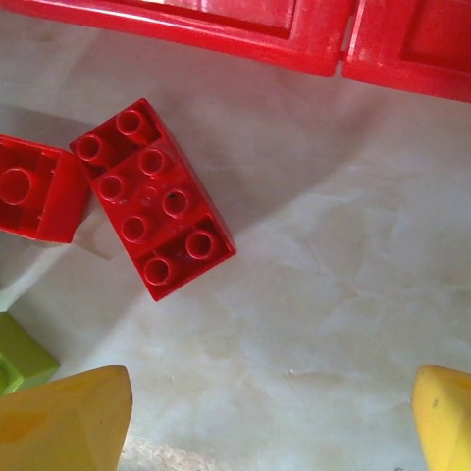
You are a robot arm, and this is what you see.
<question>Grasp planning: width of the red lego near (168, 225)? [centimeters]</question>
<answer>about 3.3 centimeters</answer>
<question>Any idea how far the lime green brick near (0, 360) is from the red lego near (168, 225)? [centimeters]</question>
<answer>about 7.4 centimeters</answer>
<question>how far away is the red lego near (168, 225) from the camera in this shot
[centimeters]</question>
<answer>about 12.8 centimeters</answer>
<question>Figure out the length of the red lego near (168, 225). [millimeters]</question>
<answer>about 62 millimeters</answer>
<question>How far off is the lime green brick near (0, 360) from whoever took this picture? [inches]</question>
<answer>about 5.1 inches</answer>
